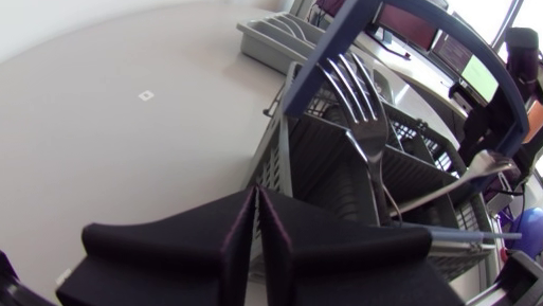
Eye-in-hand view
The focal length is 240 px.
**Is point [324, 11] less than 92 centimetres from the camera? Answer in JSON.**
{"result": false}

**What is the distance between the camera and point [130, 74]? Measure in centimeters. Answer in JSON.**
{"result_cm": 28.1}

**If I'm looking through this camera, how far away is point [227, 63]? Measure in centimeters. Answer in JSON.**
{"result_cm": 38.8}

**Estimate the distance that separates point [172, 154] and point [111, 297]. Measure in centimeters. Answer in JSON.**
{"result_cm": 21.2}

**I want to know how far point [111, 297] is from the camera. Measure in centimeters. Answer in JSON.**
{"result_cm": 3.1}

